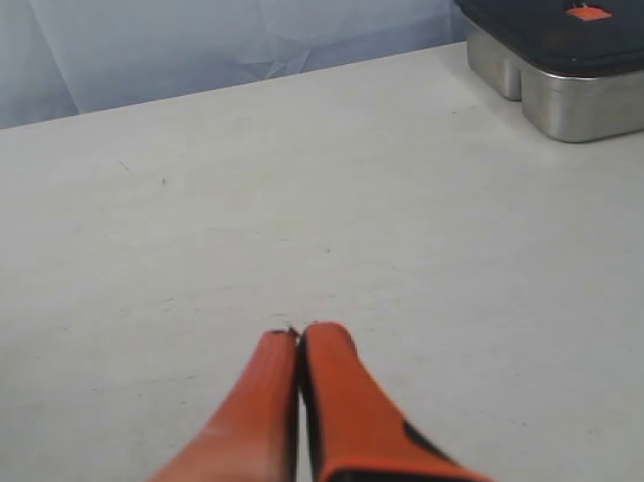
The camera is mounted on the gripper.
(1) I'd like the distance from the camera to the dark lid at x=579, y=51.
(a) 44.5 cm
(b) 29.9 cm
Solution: a
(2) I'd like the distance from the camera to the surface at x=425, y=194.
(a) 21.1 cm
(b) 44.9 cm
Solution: b
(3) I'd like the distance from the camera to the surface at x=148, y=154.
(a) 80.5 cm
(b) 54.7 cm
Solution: b
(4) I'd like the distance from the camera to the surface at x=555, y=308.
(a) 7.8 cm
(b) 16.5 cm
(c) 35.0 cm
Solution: c
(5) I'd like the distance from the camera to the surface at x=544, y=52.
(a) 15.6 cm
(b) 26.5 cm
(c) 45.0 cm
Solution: c
